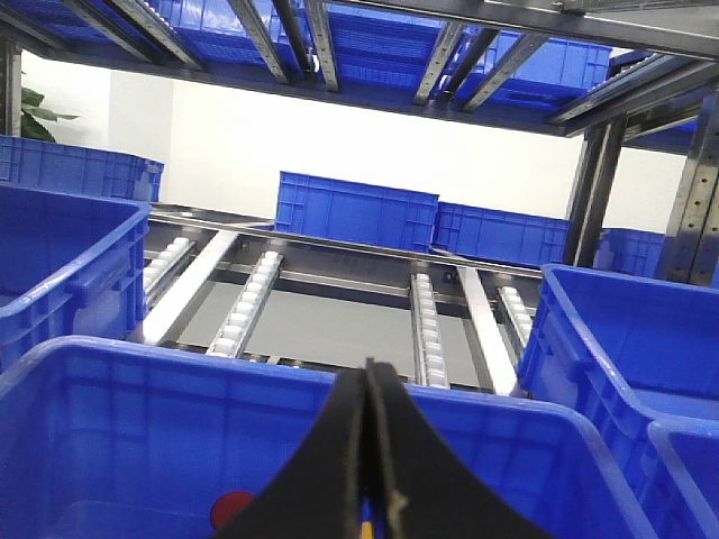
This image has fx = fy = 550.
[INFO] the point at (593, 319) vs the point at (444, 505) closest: The point at (444, 505).
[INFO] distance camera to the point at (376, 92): 1.7 m.
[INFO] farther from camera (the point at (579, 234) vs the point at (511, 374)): The point at (579, 234).
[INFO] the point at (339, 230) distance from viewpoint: 1.3 m.
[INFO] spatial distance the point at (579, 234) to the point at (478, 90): 0.5 m.
